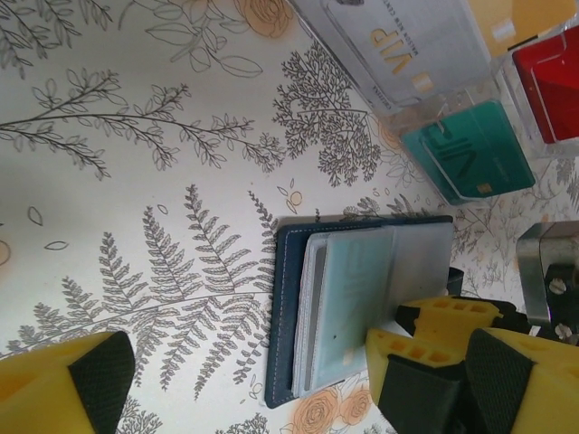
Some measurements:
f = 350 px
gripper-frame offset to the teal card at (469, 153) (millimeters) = right by 105, up by 14, forward by 141
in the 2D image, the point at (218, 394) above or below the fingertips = below
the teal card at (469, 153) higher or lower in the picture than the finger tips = higher
